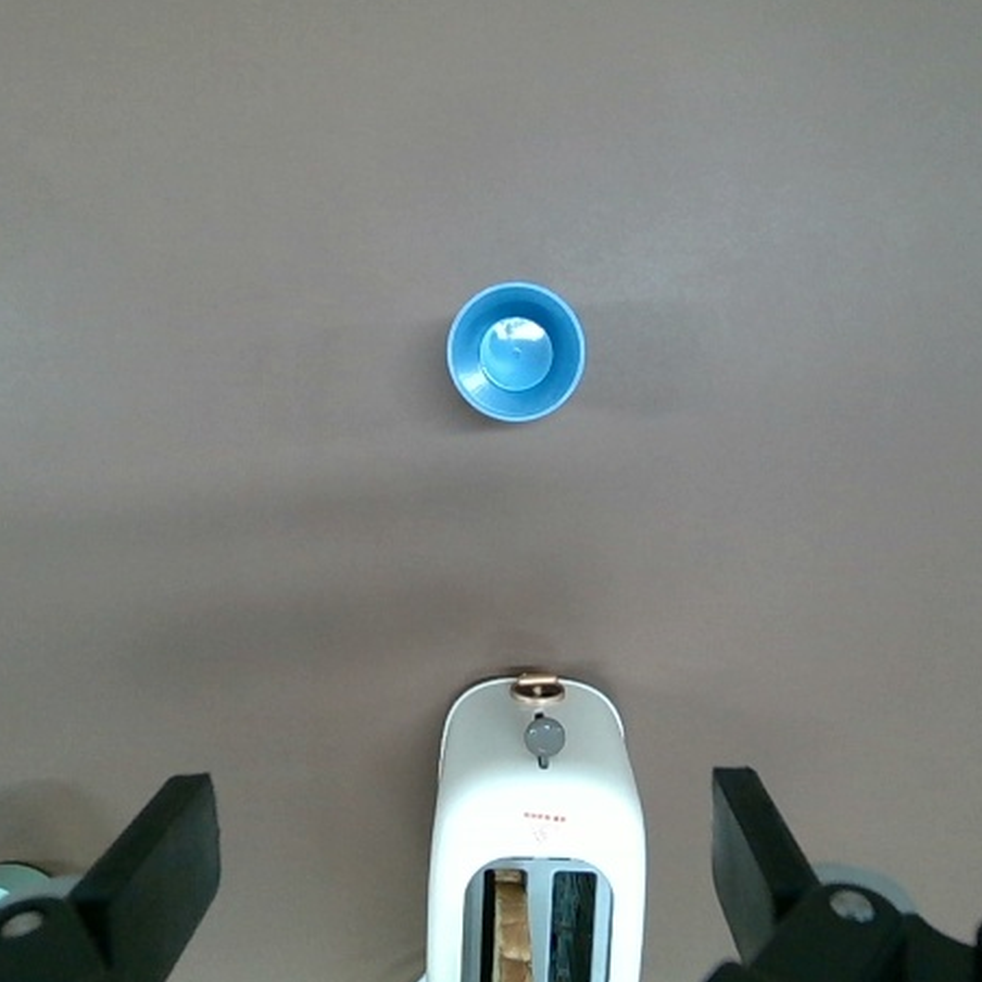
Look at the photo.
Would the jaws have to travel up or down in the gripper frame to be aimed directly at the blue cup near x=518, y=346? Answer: up
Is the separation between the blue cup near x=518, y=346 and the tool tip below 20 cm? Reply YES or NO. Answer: NO
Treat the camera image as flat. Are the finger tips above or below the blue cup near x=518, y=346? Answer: below
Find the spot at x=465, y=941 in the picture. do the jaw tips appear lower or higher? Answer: higher
